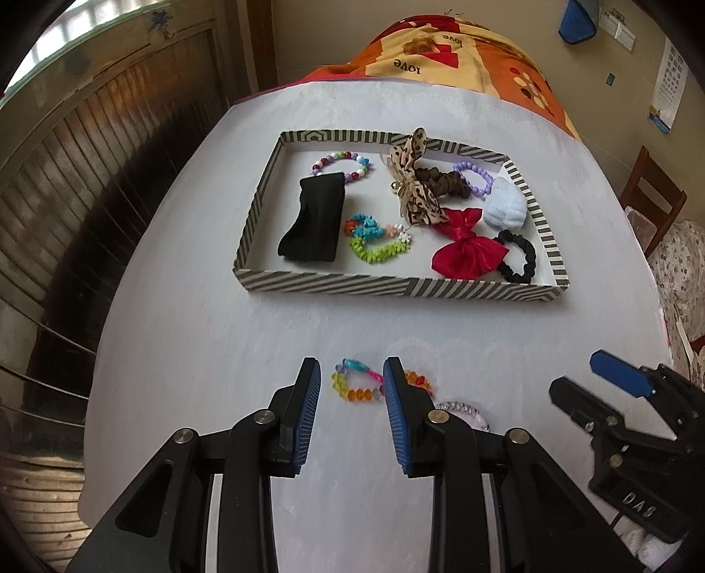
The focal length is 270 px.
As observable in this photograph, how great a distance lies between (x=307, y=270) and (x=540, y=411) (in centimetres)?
26.4

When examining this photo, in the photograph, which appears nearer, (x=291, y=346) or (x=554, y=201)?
(x=291, y=346)

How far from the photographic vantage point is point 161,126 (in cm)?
32.9

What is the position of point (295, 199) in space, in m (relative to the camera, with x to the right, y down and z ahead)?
(-0.065, -0.109, 0.292)

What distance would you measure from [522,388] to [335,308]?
19.1 centimetres

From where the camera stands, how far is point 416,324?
232 mm

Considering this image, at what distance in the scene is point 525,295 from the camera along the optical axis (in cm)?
23.1

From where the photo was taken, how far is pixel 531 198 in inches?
10.99

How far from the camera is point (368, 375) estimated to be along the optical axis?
0.691 feet

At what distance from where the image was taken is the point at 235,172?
0.316 m

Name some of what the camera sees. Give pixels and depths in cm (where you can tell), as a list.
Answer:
- pale pink bracelet (463, 412)
- multicoloured bead bracelet (357, 388)
- slatted wooden wall (88, 176)
- patterned orange blanket (463, 53)
- striped tray (396, 289): 22.7 cm
- wooden chair (651, 198)

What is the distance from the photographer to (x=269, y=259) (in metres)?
0.253

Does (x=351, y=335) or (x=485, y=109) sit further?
(x=485, y=109)

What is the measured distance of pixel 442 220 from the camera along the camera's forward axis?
0.852 feet

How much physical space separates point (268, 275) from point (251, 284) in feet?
0.087

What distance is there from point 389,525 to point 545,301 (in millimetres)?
271

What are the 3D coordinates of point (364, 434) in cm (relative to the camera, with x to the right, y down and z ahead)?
(0.9, 10.7, 18.9)
